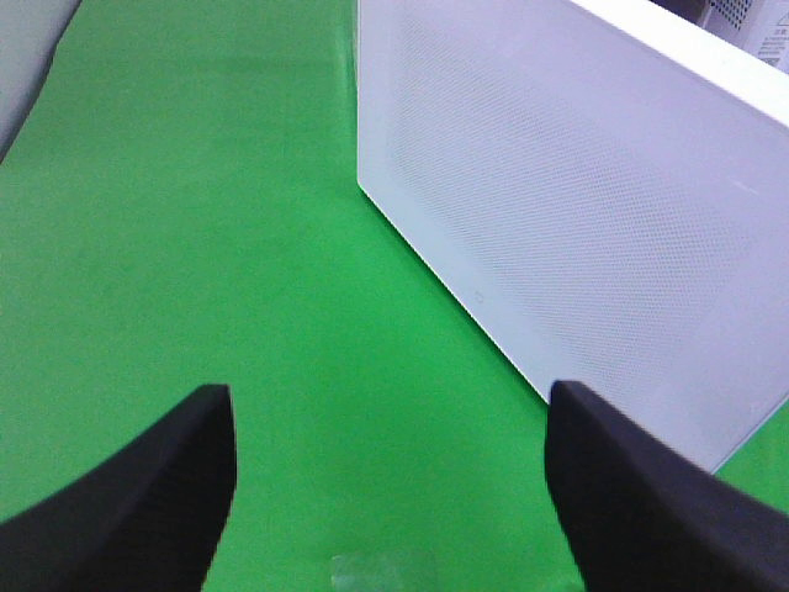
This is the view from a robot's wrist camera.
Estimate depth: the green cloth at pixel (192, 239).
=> Around 508 mm
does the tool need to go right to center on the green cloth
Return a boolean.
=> False
